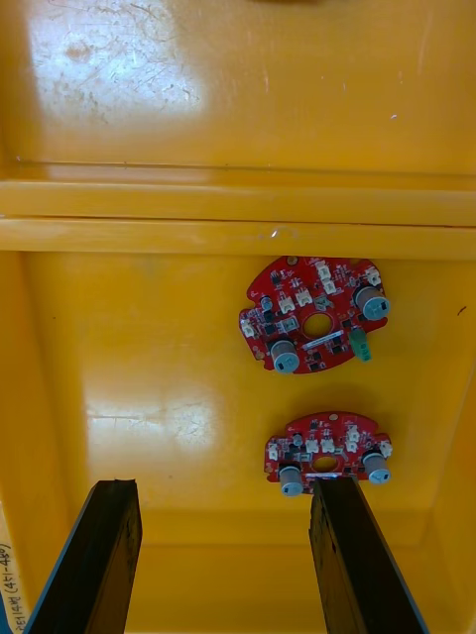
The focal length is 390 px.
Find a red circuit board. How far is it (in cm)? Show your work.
Pixel: (346, 439)
Edges: (264, 465), (386, 434)
Span in the image = √((386 − 264)² + (465 − 434)²) = 126 px
Real span ≈ 9.2 cm
Depth = focal length × real span / span in the image = 390 × 9.2 / 126 = 28.5 cm
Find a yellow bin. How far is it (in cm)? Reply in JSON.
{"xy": [139, 185], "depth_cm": 16.5}
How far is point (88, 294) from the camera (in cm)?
24.9
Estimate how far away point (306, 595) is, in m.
0.300
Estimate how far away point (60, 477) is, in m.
0.300
